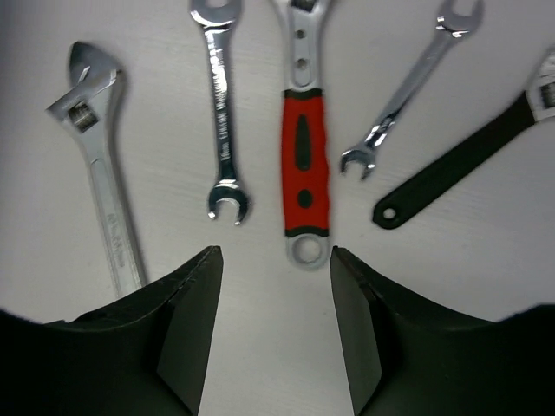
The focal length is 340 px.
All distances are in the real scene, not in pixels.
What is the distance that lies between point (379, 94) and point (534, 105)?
10.6cm

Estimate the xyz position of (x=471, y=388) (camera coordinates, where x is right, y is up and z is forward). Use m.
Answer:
(0.027, -0.025, 0.046)

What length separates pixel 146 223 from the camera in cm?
27.4

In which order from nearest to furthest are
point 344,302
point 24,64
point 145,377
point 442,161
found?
point 145,377 < point 344,302 < point 442,161 < point 24,64

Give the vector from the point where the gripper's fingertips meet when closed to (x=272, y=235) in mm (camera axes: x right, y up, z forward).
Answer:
(-1, -1, 115)

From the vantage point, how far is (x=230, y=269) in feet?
0.889

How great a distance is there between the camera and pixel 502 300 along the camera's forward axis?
0.822 ft

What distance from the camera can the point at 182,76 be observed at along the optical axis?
0.847 ft

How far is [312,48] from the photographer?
24.5cm

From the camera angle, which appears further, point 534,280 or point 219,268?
point 534,280

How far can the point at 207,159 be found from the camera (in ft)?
0.862

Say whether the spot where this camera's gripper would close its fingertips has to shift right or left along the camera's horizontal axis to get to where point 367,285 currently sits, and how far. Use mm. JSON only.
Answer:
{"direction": "right", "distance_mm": 26}

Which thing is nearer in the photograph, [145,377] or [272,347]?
[145,377]

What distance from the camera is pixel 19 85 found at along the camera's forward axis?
0.272 m

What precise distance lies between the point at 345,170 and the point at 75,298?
0.814ft

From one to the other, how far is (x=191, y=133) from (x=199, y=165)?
0.97 inches

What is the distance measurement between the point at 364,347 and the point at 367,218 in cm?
17.5

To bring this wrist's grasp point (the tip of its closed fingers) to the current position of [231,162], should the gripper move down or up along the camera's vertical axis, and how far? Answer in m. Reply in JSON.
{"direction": "up", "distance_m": 0.054}

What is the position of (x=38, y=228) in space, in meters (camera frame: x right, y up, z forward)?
(-0.199, -0.018, 0.285)

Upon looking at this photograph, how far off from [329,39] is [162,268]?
0.711 ft

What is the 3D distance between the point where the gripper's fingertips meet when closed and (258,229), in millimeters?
116

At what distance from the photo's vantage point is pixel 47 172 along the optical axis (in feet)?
0.912

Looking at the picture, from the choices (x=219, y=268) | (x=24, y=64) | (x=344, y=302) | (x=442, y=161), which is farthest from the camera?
(x=24, y=64)

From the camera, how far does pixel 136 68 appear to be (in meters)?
0.261

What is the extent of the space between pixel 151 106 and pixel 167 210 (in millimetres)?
82

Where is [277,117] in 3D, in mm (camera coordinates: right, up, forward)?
(3, 66, 254)
